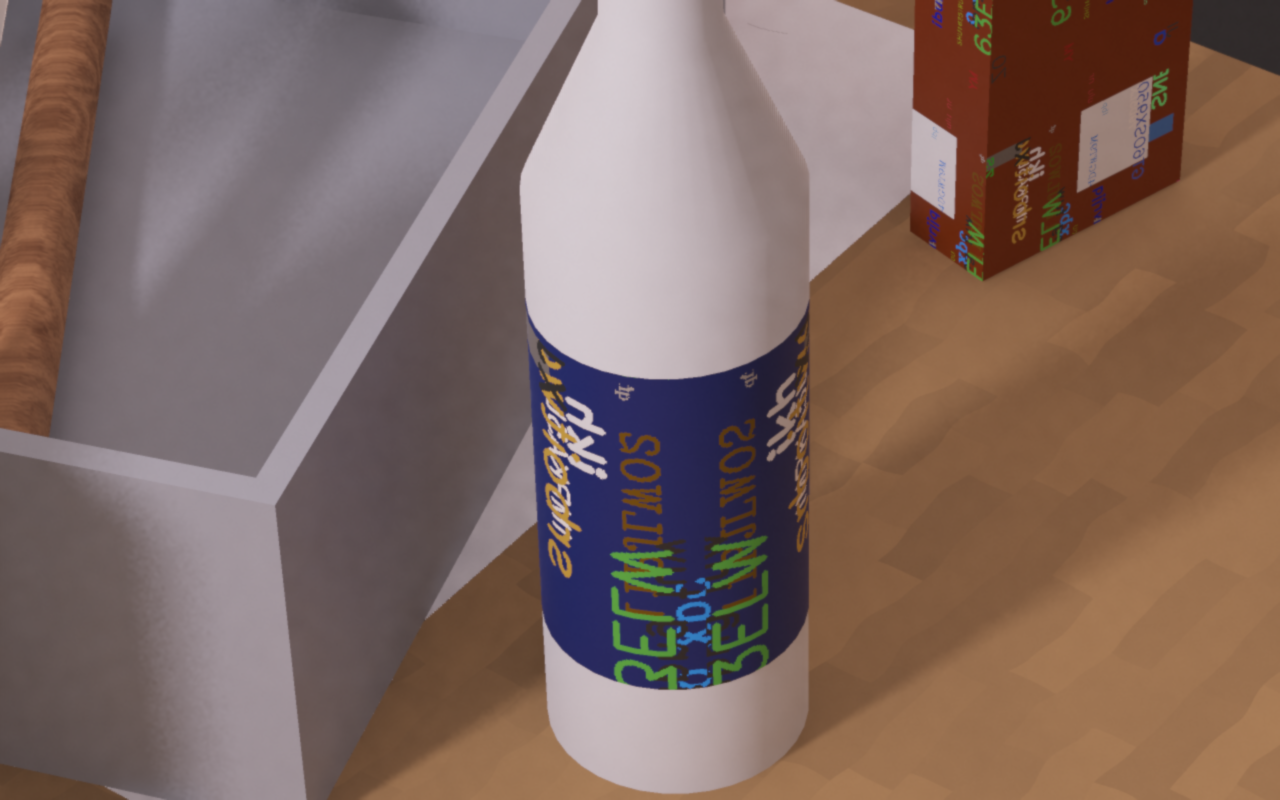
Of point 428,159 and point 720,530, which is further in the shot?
point 428,159

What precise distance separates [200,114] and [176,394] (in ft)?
0.52

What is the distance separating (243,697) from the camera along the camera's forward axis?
110.1cm

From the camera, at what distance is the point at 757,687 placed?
1119mm

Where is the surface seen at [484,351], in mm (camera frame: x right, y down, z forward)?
(-47, -15, 1205)

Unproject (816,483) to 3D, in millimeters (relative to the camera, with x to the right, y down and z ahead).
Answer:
(55, 26, 1240)

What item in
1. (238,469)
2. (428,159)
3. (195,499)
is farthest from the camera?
(428,159)

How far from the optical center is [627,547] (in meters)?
1.08

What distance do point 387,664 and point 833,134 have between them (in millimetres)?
310

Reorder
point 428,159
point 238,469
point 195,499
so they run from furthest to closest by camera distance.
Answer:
point 428,159, point 238,469, point 195,499

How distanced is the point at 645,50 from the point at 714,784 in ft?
0.78

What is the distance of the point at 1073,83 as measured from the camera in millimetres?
1296

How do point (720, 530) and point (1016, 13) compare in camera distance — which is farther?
point (1016, 13)

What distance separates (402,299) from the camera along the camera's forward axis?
112.2 centimetres

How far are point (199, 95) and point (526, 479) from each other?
243 mm

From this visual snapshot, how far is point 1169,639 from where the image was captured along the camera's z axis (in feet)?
3.87

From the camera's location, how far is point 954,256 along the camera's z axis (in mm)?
1325

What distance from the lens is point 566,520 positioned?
1.09m

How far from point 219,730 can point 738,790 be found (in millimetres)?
148

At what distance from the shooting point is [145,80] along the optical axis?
141.8 centimetres

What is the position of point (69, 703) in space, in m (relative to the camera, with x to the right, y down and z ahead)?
(-0.160, 0.085, 1.126)

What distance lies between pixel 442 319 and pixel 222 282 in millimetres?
183

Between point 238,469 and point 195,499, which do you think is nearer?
point 195,499
